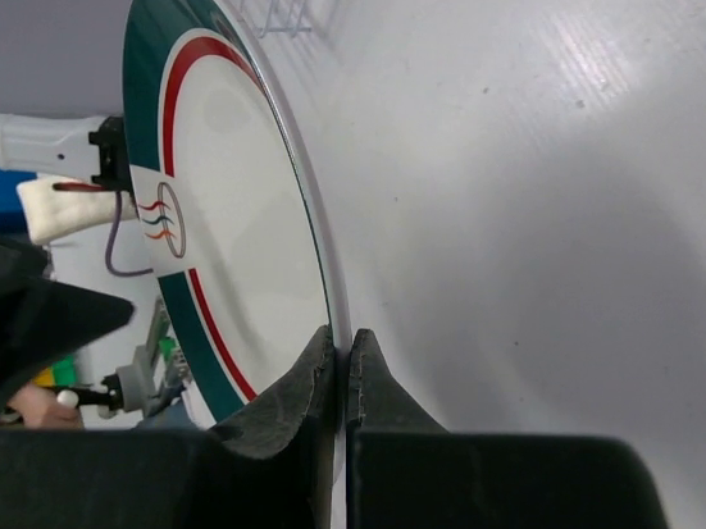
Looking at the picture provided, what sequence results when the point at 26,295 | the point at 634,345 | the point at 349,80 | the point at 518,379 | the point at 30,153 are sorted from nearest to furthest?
the point at 634,345, the point at 518,379, the point at 26,295, the point at 349,80, the point at 30,153

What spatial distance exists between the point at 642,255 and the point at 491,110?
0.119m

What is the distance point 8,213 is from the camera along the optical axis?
7.332 ft

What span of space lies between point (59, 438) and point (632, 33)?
261 mm

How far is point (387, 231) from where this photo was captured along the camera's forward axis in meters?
0.390

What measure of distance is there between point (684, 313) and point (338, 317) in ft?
0.555

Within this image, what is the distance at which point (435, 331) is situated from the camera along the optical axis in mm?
356

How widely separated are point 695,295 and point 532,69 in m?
0.138

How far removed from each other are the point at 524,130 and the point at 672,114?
7.7cm

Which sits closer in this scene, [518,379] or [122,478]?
[122,478]

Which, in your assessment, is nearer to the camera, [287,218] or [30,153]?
[287,218]

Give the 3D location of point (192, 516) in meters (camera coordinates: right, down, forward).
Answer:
(-0.010, 0.016, 0.032)

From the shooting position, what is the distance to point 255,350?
0.243 meters

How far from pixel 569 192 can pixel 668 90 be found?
0.063 meters

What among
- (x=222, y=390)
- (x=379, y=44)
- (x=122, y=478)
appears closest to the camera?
(x=122, y=478)

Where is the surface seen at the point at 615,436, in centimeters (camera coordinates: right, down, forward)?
(13.3, 8.7, 24.7)

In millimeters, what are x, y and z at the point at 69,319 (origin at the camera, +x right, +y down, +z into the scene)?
(-179, 35, 319)

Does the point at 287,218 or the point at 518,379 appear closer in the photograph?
the point at 287,218

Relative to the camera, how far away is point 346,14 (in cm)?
40.1

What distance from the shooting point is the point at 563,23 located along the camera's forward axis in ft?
0.811

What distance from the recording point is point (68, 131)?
525mm

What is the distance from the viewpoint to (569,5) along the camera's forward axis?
0.797 ft

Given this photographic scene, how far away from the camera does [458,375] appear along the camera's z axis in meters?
0.340
